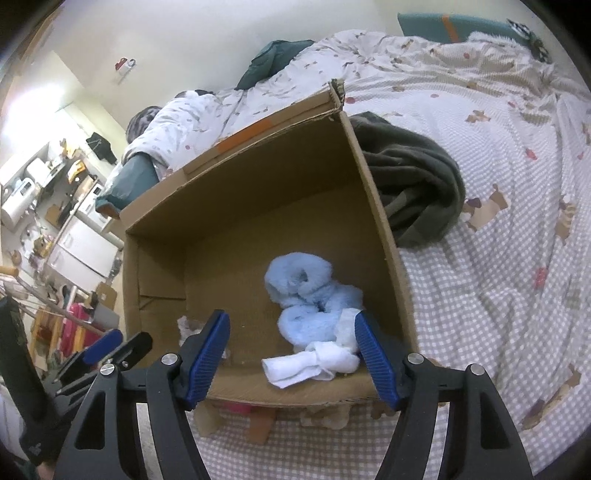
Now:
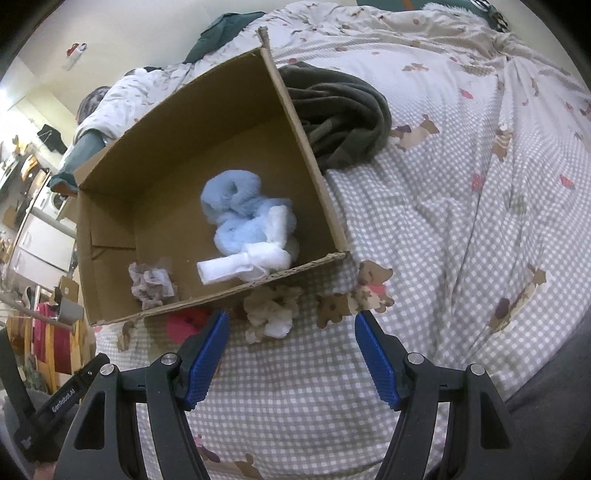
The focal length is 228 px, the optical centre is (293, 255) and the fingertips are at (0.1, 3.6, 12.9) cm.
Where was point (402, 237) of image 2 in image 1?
[464, 334]
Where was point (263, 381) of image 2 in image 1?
[311, 456]
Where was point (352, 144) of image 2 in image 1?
[426, 225]
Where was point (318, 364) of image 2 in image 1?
[367, 451]
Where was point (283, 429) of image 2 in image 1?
out of view
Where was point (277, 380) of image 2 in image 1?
[324, 458]
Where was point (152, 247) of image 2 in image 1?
[204, 301]
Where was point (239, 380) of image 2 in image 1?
[287, 451]
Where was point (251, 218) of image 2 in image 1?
[319, 309]
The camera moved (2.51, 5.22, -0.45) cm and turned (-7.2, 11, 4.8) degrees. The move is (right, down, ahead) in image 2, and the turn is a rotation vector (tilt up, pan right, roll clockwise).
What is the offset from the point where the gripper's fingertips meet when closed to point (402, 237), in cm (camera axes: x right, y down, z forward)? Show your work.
Same point in image 1: (464, 334)
Lens distortion: too large to triangulate
Estimated depth ≈ 18.5 cm
Right of the camera ≈ 9.7 cm
Down from the camera ≈ -1.6 cm
From the fingertips = (right, down, depth) - fingertips = (9.7, -1.6, 18.5) - (0.1, 3.6, 12.9) = (9.6, -5.2, 5.6) cm
Is that point where the fingertips would close? no
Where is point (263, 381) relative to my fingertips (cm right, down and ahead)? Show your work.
Same point in image 1: (311, 456)
Lens distortion: too large to triangulate
Estimated depth ≈ 16.7 cm
Right of the camera ≈ -2.5 cm
Down from the camera ≈ 10.4 cm
From the fingertips = (right, down, depth) - fingertips = (-2.5, 10.4, 16.7) - (0.1, 3.6, 12.9) = (-2.6, 6.8, 3.8) cm
Is that point where the fingertips would close? no
